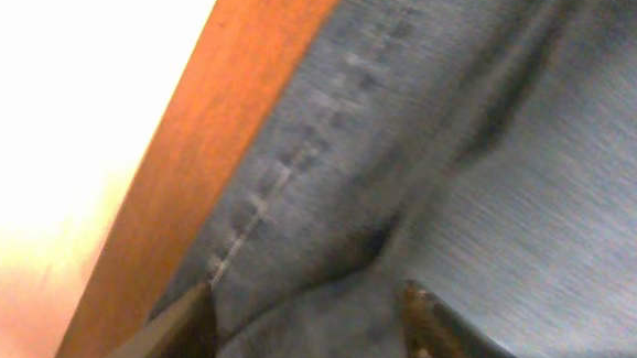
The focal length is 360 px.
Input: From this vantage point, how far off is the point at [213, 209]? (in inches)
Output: 9.5 inches.
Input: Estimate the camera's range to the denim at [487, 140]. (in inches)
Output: 6.5 inches.
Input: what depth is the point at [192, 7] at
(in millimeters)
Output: 219 millimeters.
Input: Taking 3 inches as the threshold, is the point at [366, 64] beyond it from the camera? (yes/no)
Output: Yes.
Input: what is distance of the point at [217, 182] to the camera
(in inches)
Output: 9.3 inches.
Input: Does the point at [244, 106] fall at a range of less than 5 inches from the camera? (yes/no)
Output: No.
